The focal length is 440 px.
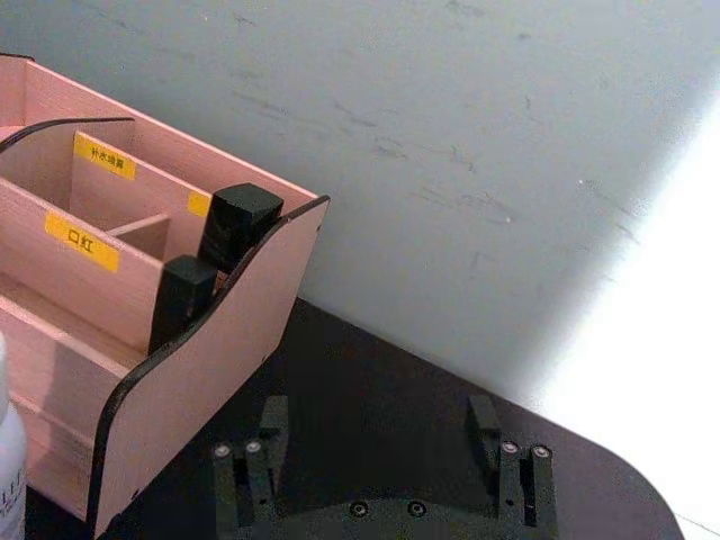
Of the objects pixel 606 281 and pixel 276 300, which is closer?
pixel 276 300

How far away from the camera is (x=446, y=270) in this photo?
1.348 feet

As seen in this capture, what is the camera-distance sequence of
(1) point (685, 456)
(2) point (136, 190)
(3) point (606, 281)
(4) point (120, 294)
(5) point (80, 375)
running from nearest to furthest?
(5) point (80, 375) → (4) point (120, 294) → (2) point (136, 190) → (3) point (606, 281) → (1) point (685, 456)

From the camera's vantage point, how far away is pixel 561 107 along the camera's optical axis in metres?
0.34

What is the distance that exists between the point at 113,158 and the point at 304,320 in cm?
20.9

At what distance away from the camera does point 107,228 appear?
30.9cm

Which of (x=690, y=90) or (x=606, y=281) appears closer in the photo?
(x=690, y=90)

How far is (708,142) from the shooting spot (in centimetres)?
32.2

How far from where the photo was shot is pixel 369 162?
395 millimetres

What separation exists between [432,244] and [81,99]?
31.1cm

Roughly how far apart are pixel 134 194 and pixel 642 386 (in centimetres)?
44.8

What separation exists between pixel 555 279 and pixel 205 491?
1.036ft

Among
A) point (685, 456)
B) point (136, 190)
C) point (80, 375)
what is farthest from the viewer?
point (685, 456)

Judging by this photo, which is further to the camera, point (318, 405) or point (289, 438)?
point (318, 405)

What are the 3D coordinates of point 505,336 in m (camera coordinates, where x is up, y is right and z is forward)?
(-0.063, 0.140, 0.417)

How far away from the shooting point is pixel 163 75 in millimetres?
420

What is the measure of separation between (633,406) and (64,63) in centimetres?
64.9

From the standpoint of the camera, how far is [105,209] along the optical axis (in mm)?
304

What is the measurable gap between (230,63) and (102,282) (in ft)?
0.82

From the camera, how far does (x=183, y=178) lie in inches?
13.32

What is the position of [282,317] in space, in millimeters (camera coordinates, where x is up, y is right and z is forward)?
(-37, -58, 345)

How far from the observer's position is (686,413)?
0.40 metres

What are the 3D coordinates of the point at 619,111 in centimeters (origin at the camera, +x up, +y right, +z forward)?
(11.9, 19.7, 33.0)
